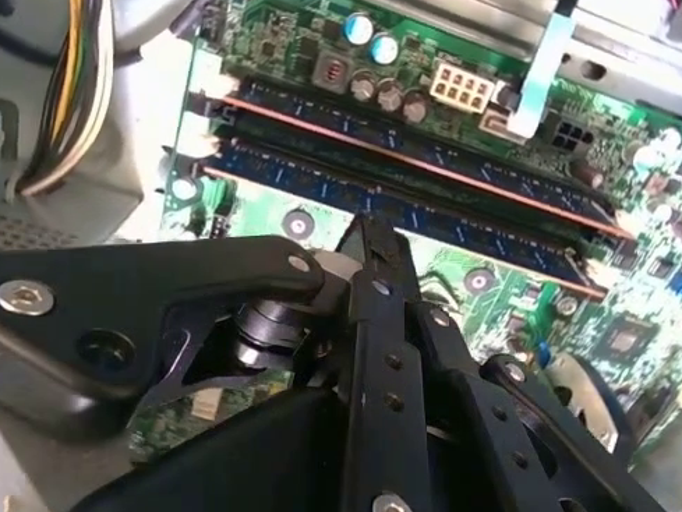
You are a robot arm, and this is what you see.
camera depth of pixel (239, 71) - 18.4 cm
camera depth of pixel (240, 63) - 18.3 cm
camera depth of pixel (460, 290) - 22.1 cm
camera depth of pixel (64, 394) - 6.3 cm
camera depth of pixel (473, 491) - 7.8 cm
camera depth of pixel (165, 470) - 6.2 cm
